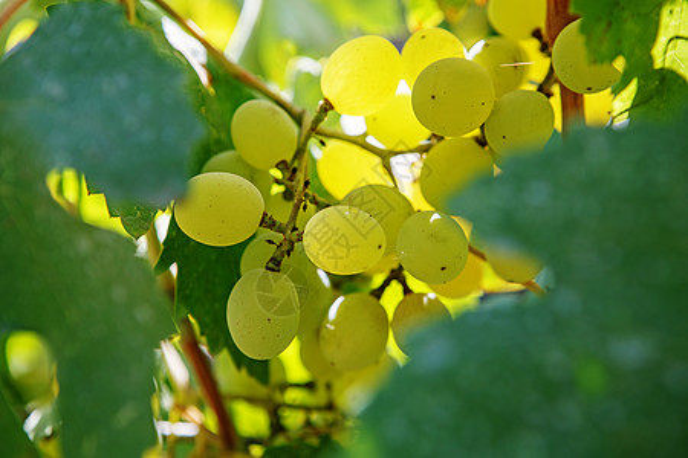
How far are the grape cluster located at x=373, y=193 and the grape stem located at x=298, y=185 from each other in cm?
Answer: 1.7 centimetres
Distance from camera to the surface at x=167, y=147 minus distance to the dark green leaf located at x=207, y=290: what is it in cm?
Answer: -7.5 centimetres
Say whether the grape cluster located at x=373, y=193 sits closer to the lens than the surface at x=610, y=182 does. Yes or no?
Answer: no
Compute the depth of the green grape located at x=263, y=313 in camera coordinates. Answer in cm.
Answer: 22.2 centimetres
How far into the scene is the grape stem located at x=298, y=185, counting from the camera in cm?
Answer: 24.4 centimetres
